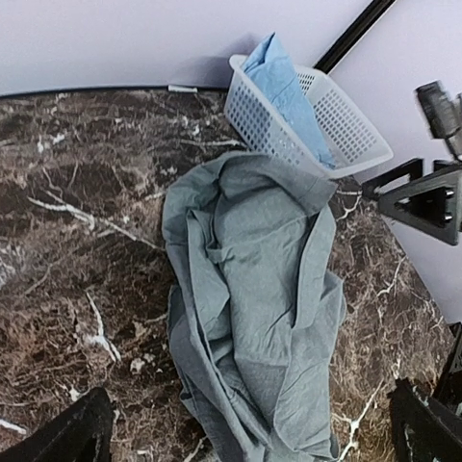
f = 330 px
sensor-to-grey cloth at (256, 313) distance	0.322m
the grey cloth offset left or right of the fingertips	right: 0.008m
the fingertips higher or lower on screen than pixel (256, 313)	lower
